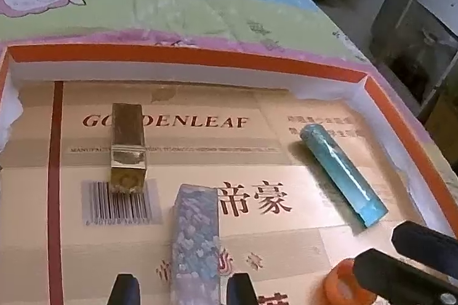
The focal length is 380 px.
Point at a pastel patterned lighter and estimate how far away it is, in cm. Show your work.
Pixel: (194, 225)
Edge pixels: (172, 269), (219, 269)
Apparent size = 219 - 172 = 47 px
Physical size ~ 2.1 cm
Distance from the camera = focal length * physical size / apparent size = 380 * 2.1 / 47 = 17.0 cm
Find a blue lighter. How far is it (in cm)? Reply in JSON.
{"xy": [341, 173], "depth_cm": 23.6}
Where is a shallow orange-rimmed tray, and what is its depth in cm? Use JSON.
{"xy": [191, 55], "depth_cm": 26.1}
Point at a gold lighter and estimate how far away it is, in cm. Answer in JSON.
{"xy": [127, 152], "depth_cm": 19.1}
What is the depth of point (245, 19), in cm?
38.6
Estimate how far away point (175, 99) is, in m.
0.264
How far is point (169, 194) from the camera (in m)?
0.206
